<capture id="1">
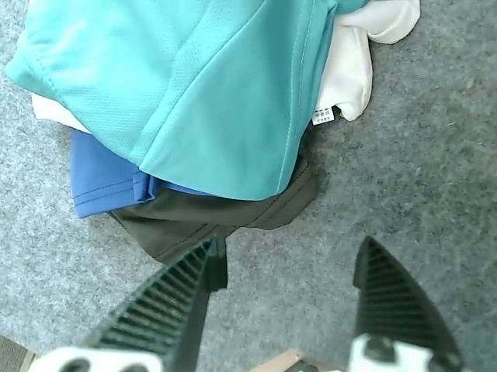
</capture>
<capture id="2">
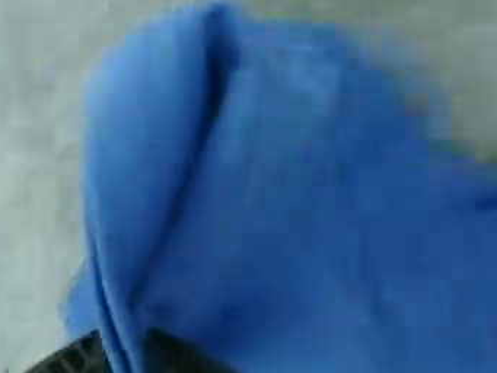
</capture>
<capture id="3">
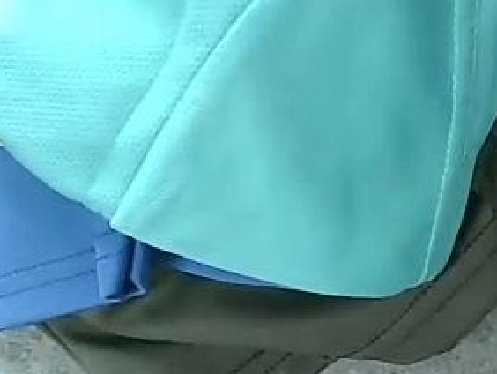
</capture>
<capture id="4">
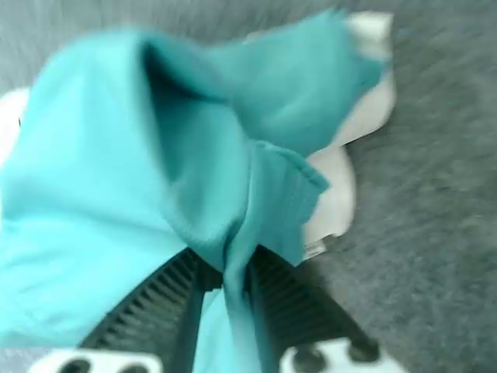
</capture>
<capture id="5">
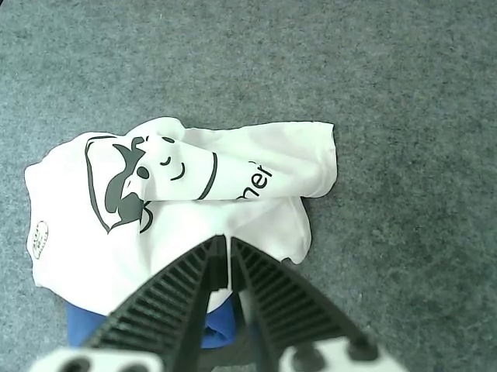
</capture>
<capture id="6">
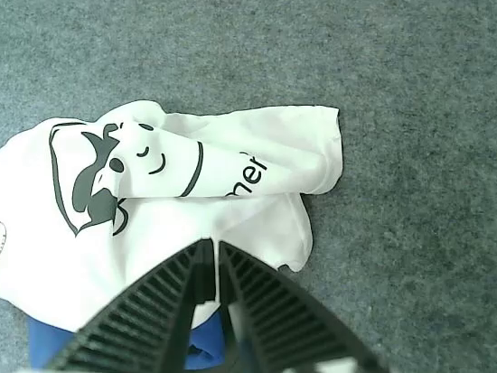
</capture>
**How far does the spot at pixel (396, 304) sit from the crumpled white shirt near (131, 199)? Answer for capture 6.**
7.7 inches

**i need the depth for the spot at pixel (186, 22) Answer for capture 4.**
8.4 inches

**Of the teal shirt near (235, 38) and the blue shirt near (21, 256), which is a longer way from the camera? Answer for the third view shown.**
the blue shirt

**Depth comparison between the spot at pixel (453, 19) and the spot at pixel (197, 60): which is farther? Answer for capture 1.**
the spot at pixel (453, 19)

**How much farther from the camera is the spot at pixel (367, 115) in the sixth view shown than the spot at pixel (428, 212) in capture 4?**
3.7 inches

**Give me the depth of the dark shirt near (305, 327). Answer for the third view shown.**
8.9 inches

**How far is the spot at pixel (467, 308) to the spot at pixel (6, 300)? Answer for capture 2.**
6.0 inches

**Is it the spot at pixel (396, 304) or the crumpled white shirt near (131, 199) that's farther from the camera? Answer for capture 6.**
the spot at pixel (396, 304)

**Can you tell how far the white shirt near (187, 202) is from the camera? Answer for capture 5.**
10.1 inches

